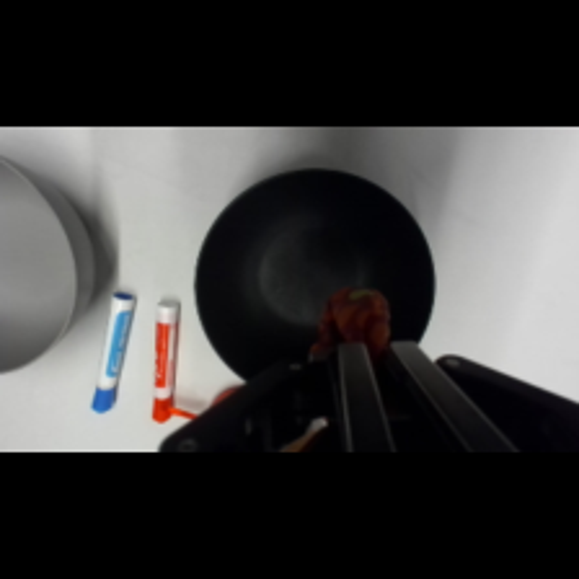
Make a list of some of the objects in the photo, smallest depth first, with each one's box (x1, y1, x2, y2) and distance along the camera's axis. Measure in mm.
- blue marker: [93, 292, 137, 414], 280 mm
- red marker: [153, 300, 181, 424], 282 mm
- black bowl: [196, 171, 434, 380], 283 mm
- gray bowl: [0, 158, 96, 375], 287 mm

